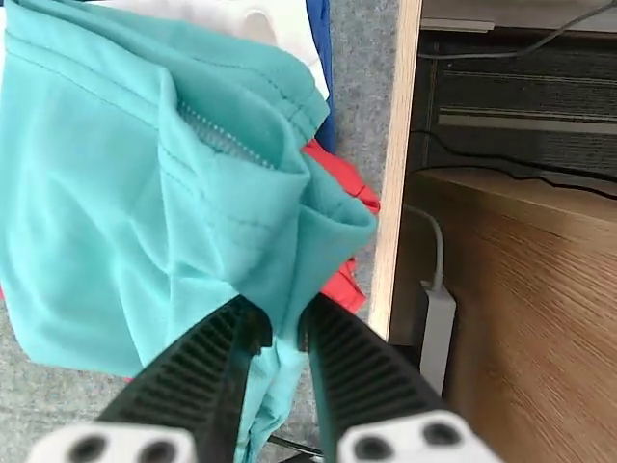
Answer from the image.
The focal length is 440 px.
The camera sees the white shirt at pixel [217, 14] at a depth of 20 cm.
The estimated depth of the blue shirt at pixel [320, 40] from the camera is 21 cm.
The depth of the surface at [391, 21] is 21 cm.
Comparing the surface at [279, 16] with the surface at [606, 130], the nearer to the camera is the surface at [279, 16].
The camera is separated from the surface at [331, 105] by 22 cm.
